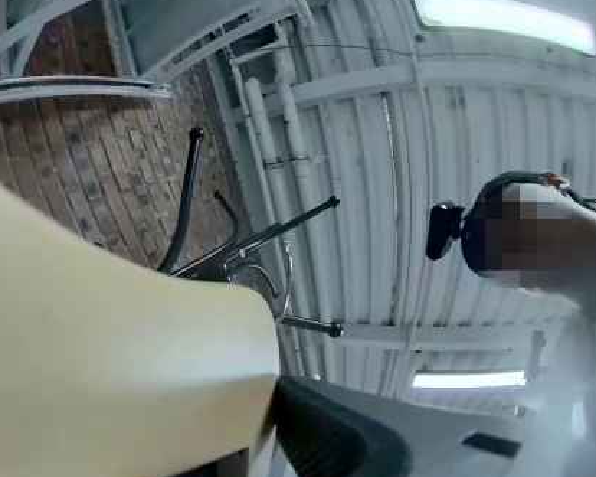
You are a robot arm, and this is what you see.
please estimate depth for the point at (210, 82)
[m] Roughly is fine. Answer in JSON.
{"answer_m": 1.2}
Looking at this photo, what's the depth of the point at (346, 329)? [m] Roughly is fine. Answer in JSON.
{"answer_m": 2.0}
Say how far the point at (239, 110) is from the point at (107, 215). [m] Roughly is fine. Answer in JSON.
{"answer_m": 1.2}
Depth of the point at (341, 310) from the viewer? [m] Roughly is fine. Answer in JSON.
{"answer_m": 2.1}
delta depth the point at (239, 110) vs the point at (107, 215)? [m] Roughly is fine. Answer in JSON.
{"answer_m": 0.8}
Which is the more distant of the point at (369, 189) and the point at (383, 301)? Answer in JSON.
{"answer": "point at (383, 301)"}
